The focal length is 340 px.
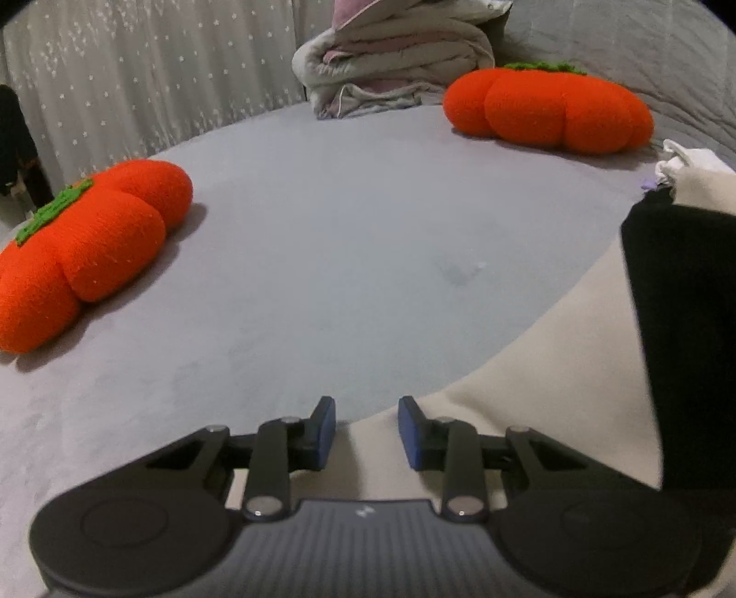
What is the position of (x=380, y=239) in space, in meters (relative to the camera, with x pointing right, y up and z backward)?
(0.013, 0.074, -0.292)

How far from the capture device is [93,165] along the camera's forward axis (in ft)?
5.044

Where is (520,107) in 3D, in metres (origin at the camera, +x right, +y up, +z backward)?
(0.213, 0.298, -0.371)

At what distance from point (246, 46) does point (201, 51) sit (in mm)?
284

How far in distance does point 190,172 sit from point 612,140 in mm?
771

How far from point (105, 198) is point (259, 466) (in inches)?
14.76

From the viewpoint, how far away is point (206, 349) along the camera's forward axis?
0.224m

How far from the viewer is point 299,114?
2.966 ft

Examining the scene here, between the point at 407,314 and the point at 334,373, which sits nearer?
the point at 334,373

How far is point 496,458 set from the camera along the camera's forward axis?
0.289ft

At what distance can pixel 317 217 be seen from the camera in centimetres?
33.9

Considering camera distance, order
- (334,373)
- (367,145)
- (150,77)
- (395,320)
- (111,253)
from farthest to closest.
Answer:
1. (150,77)
2. (367,145)
3. (111,253)
4. (395,320)
5. (334,373)

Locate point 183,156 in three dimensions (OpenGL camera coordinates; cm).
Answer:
(-51.7, 47.8, -79.5)

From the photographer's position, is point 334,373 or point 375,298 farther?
point 375,298

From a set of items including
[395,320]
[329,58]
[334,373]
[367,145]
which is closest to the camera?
[334,373]

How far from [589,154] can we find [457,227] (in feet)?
1.042

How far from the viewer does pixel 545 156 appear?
1.314ft

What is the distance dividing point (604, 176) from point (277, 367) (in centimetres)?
45.9

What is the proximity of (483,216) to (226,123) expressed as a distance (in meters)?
2.109

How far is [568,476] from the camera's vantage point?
0.064 metres

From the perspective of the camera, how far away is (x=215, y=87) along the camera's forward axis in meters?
1.584

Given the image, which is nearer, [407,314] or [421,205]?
[407,314]

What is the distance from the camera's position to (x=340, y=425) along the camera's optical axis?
169 mm
